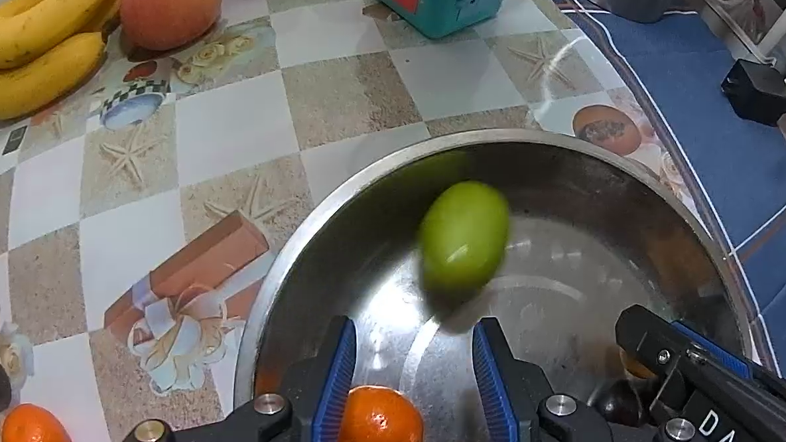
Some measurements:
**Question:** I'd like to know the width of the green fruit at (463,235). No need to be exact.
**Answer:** 36mm.

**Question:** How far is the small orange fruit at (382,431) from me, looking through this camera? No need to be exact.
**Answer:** 126mm.

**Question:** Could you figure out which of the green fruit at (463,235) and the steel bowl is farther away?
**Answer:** The steel bowl.

